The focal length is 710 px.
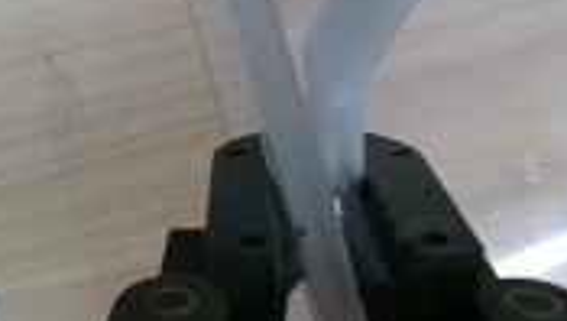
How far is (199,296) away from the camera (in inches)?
2.93

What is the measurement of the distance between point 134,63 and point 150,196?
1.32 inches

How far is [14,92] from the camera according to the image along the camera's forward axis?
0.558 feet

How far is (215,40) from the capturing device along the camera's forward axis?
17.8cm

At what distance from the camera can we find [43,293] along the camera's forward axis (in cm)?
16.9

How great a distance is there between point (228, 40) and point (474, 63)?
0.214 ft

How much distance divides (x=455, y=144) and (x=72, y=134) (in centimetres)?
9.8

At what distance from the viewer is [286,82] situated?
0.306 ft

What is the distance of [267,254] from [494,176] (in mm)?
122

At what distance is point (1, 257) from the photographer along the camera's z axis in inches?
6.61

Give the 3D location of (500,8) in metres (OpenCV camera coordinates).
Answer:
(0.057, -0.041, 0.189)

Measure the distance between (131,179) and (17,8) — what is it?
0.05 m

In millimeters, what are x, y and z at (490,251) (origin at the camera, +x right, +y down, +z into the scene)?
(54, 24, 186)

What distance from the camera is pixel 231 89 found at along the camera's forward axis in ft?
0.58

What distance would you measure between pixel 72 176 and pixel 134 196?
0.02 m

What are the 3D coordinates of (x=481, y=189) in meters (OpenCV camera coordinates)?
(0.051, 0.008, 0.187)

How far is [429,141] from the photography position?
0.18 metres

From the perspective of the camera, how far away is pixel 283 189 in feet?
0.31
